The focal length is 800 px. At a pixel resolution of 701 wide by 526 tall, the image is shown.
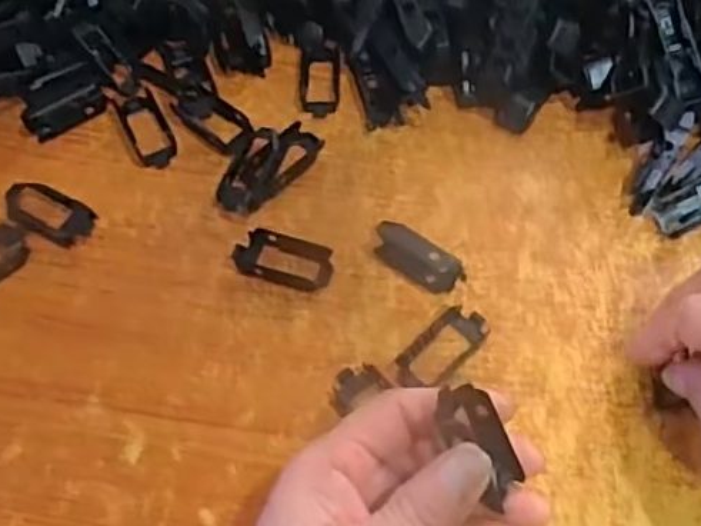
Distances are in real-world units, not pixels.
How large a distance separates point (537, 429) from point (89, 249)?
0.242 meters

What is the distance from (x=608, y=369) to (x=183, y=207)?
0.765 ft

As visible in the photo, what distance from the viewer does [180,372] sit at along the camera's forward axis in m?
0.383

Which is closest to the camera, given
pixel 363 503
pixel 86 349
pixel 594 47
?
pixel 363 503

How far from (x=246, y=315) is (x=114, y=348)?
0.211 feet

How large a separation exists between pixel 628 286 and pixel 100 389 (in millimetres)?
264

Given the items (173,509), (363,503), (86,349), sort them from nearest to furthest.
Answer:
(363,503), (173,509), (86,349)

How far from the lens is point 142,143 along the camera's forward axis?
451mm

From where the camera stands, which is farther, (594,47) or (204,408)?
(594,47)

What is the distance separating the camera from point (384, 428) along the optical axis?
0.307m

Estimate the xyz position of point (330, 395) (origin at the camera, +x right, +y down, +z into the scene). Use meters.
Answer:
(-0.009, 0.062, 0.374)

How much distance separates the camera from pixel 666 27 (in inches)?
17.76

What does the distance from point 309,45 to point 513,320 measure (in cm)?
21.5

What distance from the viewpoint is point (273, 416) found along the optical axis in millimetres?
371

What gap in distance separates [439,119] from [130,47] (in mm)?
185

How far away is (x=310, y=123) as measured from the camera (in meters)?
0.457

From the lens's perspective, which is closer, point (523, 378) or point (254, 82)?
point (523, 378)

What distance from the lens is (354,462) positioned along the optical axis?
29.8 cm

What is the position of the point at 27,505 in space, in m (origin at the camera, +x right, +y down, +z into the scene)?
(-0.139, 0.105, 0.352)

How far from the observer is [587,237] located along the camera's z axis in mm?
416

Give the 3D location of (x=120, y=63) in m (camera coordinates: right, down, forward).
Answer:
(-0.135, -0.117, 0.474)

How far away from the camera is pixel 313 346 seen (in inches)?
15.25

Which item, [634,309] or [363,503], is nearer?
[363,503]
